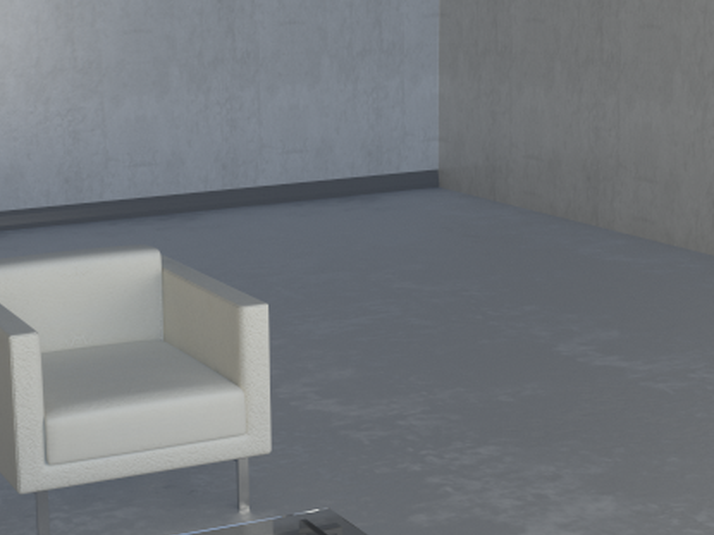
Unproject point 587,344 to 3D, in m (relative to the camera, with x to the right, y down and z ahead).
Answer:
(0.89, 0.30, 6.11)

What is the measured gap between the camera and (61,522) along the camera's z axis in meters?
4.22

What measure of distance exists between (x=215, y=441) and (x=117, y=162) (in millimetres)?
4899

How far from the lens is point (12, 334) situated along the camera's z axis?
3.91 metres

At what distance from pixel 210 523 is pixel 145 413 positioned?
1.24ft

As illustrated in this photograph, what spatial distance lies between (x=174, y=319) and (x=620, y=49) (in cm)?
426

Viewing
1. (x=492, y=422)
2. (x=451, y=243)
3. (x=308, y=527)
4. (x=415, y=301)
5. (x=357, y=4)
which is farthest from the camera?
(x=357, y=4)

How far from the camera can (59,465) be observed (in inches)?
159

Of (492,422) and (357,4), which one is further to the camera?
(357,4)

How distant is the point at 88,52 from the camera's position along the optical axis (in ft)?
28.5

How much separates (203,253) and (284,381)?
243 cm

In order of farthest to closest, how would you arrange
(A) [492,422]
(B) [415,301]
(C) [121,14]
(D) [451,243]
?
(C) [121,14]
(D) [451,243]
(B) [415,301]
(A) [492,422]

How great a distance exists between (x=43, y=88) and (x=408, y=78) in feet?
7.87

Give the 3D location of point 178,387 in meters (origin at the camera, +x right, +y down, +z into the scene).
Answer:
(-0.49, 0.33, 4.19)

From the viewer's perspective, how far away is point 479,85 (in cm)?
945

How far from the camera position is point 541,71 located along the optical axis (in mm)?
8870

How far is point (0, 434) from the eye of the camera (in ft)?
13.4

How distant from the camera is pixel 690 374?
225 inches

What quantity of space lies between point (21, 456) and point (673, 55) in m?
4.86

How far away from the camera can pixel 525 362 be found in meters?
5.86

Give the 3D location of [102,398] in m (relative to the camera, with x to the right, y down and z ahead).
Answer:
(-0.69, 0.35, 4.09)

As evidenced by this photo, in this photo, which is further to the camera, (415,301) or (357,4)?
(357,4)
